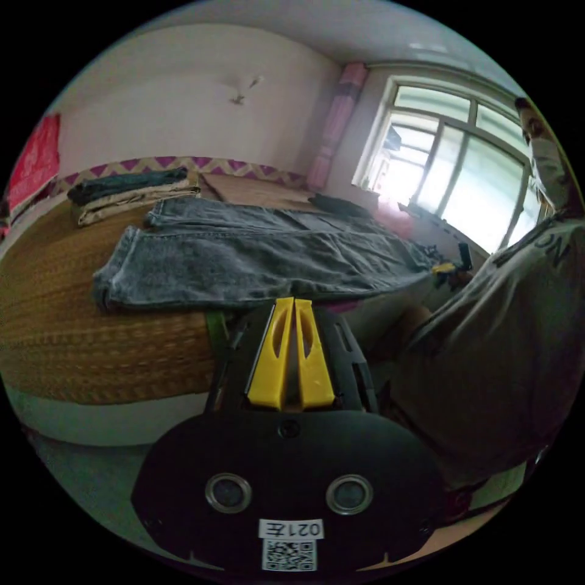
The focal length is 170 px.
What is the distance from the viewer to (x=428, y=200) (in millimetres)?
1292

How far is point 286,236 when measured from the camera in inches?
14.32

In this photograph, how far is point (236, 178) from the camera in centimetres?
148.6

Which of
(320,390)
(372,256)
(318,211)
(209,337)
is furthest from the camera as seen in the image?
(318,211)

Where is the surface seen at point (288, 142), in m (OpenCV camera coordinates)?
(-0.095, -2.089, 1.765)

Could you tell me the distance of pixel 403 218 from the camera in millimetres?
1184

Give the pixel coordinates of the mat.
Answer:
(91,329)

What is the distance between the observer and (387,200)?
120.4 centimetres

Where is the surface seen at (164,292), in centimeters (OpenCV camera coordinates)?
(-12.9, -0.5, 14.1)

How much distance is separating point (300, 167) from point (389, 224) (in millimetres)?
1690

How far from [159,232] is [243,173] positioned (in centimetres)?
215.5

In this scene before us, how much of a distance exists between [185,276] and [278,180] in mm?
2474

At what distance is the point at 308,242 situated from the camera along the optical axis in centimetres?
37.6

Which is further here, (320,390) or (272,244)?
(272,244)

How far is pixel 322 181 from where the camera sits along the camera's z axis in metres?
2.035

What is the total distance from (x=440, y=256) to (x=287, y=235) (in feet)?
4.978

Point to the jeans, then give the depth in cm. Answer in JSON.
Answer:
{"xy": [244, 262], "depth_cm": 24.8}

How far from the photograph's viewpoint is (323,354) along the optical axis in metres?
0.079

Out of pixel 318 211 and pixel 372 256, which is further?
pixel 318 211
